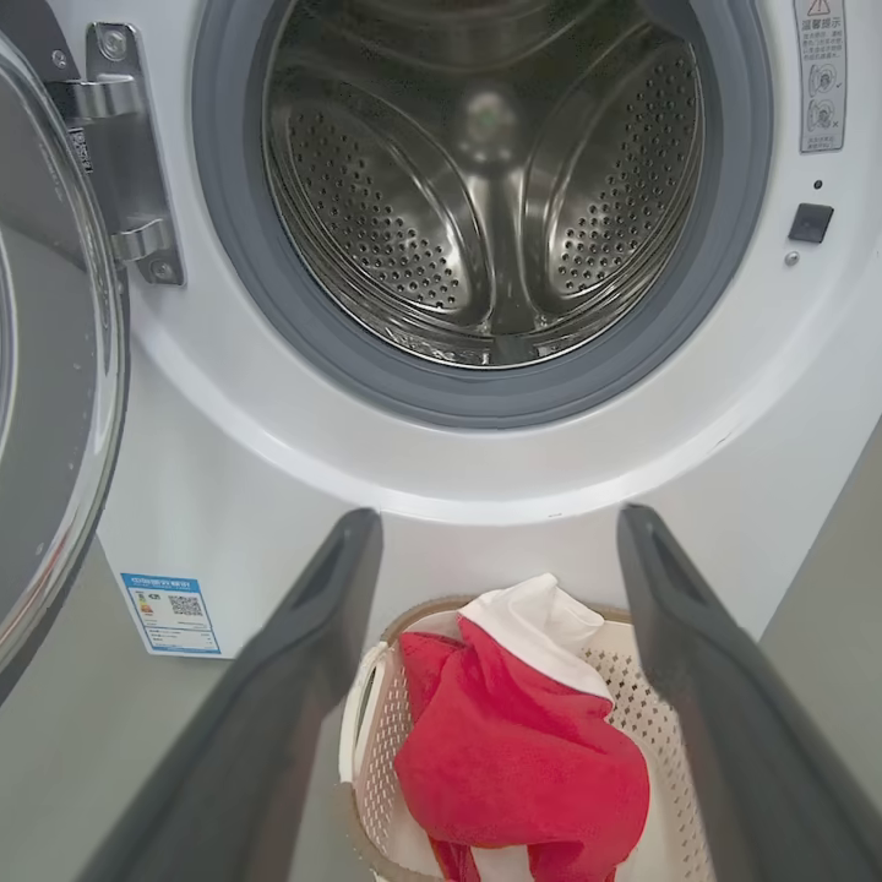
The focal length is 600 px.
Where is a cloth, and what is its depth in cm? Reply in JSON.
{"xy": [516, 763], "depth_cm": 40.4}
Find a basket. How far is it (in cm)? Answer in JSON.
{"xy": [396, 849], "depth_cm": 44.2}
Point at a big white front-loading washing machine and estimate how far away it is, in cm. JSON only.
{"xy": [527, 246], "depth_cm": 72.5}
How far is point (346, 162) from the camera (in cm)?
63.5
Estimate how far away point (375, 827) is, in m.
0.42
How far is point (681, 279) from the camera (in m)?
0.40
